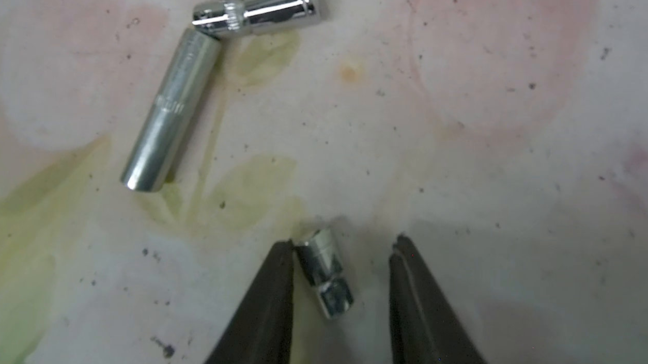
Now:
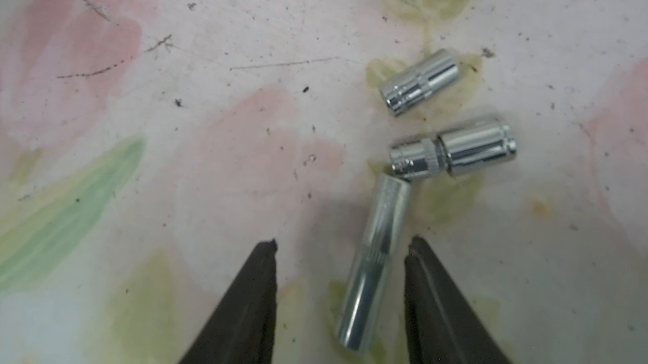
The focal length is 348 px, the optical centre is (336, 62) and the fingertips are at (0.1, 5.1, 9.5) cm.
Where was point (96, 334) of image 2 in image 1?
out of view
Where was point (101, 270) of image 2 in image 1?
out of view
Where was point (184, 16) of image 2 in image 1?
out of view
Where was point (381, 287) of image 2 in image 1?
[179, 138]
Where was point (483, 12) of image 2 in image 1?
out of view
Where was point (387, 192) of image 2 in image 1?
[190, 45]
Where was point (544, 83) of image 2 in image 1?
out of view
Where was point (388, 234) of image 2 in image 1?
[185, 85]
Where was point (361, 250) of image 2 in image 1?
[159, 101]
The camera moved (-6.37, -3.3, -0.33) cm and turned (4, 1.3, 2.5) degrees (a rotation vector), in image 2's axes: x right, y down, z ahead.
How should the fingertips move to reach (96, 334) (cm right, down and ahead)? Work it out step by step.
Match in image 1: out of view, so can't triangulate
Depth by eye ≈ 11.5 cm
Right of the camera ≈ -7.9 cm
Down from the camera ≈ 8.4 cm
From the fingertips = (right, down, depth) − fingertips = (-7.9, 8.4, 11.5) − (0.1, 5.1, 9.5) = (-8.0, 3.3, 2.0) cm
Between the fingers? no
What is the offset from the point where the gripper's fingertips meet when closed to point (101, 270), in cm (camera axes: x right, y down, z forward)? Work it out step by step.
Match in image 1: out of view, so can't triangulate
Depth by eye ≈ 12.0 cm
Right of the camera ≈ -8.1 cm
Down from the camera ≈ 6.7 cm
From the fingertips = (right, down, depth) − fingertips = (-8.1, 6.7, 12.0) − (0.1, 5.1, 9.5) = (-8.2, 1.6, 2.5) cm
Between the fingers? no
